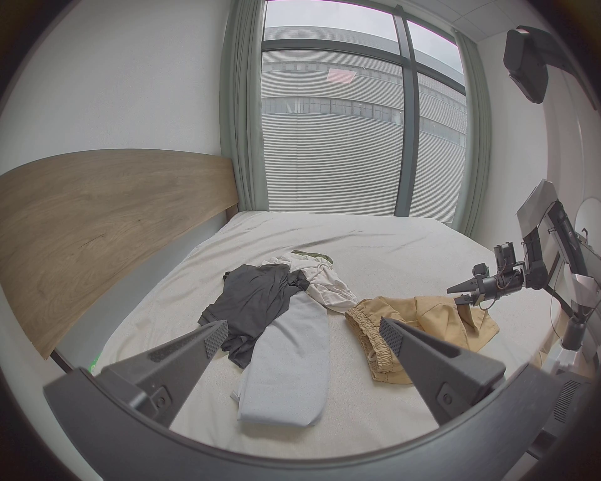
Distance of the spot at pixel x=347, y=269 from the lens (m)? Roughly 0.620 meters
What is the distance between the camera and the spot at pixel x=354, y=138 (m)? Roughly 1.317 meters
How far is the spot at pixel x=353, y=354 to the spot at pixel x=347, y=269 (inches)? Roughly 13.8 inches
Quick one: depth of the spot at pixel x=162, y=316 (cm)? Roughly 34.6 centimeters
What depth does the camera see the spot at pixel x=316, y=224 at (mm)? Roughly 1101 millimeters
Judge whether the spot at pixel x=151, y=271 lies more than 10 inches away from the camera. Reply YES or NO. YES
